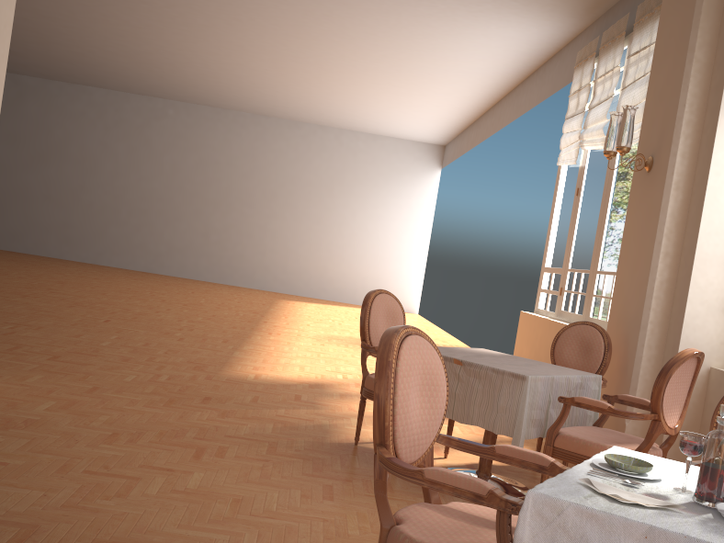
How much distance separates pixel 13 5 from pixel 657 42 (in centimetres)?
401

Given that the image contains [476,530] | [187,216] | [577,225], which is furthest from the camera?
[187,216]

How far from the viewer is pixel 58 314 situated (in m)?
8.67

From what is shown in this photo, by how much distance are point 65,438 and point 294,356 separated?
4.38m

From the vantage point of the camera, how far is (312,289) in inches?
750

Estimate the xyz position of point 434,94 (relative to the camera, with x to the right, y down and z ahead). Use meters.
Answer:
(1.21, -2.97, 13.70)

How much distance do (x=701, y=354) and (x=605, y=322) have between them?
3.10 metres

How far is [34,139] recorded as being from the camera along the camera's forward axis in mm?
18645

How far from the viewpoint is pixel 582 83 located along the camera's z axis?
8.38 m

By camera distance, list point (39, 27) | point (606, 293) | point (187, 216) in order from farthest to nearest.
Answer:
point (187, 216)
point (39, 27)
point (606, 293)

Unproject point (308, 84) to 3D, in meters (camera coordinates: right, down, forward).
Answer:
(-0.96, -3.32, 14.60)

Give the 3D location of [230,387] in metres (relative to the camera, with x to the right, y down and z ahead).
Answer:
(-0.98, 0.86, 6.03)

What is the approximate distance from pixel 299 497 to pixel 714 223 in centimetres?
277

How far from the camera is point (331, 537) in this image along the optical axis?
317 cm

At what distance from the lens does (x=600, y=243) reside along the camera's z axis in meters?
7.20

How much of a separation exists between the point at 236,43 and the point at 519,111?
4.35 metres

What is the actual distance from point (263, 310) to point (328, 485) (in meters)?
9.67

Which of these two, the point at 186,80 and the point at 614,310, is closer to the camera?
the point at 614,310

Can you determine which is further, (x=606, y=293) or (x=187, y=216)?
(x=187, y=216)

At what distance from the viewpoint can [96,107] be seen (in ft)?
61.4

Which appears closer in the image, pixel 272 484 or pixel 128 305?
pixel 272 484

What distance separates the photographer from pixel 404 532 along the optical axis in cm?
205

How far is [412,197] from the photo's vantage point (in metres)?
19.1
